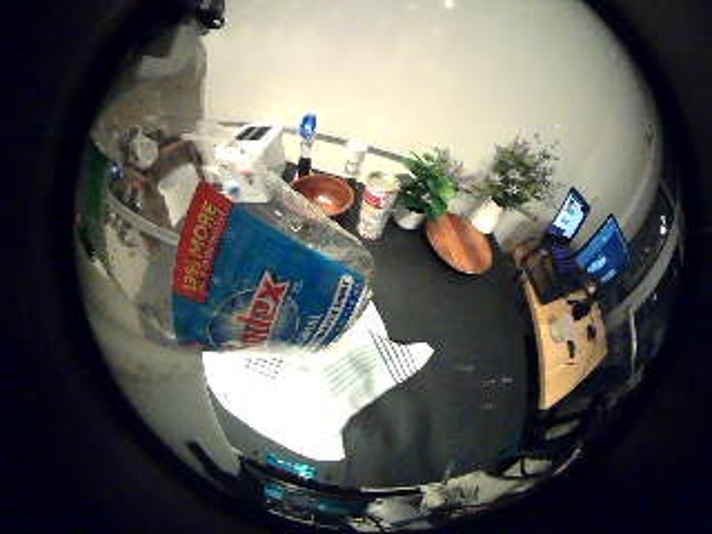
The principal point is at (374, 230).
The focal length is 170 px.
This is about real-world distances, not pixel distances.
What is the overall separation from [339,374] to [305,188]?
0.47m

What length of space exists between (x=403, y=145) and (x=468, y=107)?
0.26 m

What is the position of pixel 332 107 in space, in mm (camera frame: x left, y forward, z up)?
(169, 517, 437)

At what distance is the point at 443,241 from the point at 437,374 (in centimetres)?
37.1

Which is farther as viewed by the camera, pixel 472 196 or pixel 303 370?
pixel 472 196

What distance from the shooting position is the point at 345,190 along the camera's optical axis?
48.7 centimetres

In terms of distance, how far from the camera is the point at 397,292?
39.0cm

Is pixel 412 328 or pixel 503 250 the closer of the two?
pixel 412 328

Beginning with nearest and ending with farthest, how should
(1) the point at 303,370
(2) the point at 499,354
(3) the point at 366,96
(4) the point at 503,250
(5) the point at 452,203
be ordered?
(1) the point at 303,370
(2) the point at 499,354
(3) the point at 366,96
(5) the point at 452,203
(4) the point at 503,250

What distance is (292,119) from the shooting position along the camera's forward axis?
0.56m

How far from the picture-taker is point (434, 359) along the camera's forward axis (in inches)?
11.43

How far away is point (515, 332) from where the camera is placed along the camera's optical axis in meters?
0.36

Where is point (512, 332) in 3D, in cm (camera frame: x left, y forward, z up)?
(-40.5, 35.6, -31.8)

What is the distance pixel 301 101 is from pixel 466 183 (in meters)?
0.72

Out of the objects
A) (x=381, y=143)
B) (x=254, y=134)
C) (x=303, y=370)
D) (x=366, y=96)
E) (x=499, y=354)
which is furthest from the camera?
(x=381, y=143)

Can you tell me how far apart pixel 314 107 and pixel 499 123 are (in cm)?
67.1

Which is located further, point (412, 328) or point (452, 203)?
point (452, 203)

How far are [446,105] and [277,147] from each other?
586 millimetres

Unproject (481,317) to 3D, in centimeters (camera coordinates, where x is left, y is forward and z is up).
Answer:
(-28.8, 38.4, -25.2)

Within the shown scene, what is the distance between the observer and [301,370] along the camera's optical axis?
7.78 inches

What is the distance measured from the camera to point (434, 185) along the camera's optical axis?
1.399 feet

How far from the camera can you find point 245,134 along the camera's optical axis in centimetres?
40.0

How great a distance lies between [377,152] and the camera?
611mm
